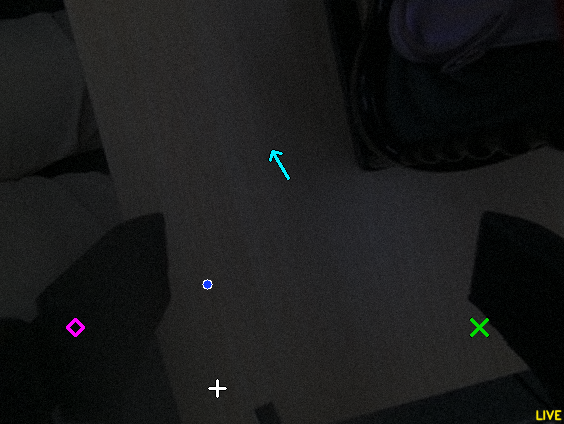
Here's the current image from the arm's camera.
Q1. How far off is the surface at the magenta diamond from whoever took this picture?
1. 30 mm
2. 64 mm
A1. 2

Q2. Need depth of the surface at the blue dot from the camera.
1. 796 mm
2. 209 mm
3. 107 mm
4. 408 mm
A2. 4

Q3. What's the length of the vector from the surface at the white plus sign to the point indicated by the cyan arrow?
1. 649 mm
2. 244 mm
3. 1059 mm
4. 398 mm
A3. 2

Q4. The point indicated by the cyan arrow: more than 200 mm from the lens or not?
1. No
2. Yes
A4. 2

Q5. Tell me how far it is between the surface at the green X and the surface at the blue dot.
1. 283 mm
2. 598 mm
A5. 1

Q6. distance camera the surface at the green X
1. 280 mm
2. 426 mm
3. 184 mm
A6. 2

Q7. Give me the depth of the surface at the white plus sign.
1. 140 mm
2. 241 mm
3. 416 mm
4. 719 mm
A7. 3

